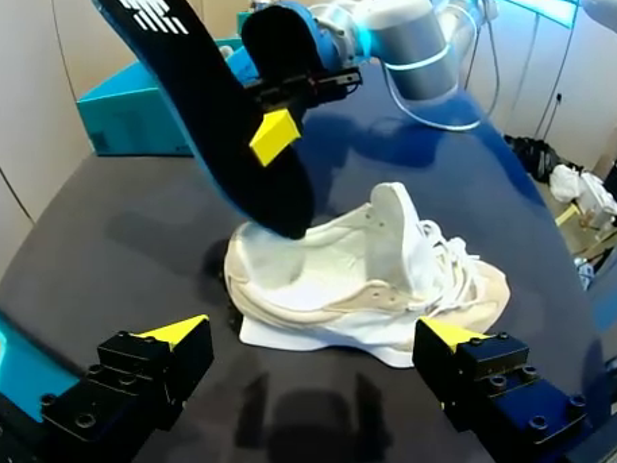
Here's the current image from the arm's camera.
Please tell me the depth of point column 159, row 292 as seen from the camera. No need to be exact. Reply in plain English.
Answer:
The camera is 30 cm from point column 159, row 292.
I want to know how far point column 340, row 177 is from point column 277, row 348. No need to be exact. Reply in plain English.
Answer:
My estimate is 28 cm.
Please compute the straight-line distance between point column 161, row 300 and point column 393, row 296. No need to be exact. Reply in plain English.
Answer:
About 25 cm, straight-line.
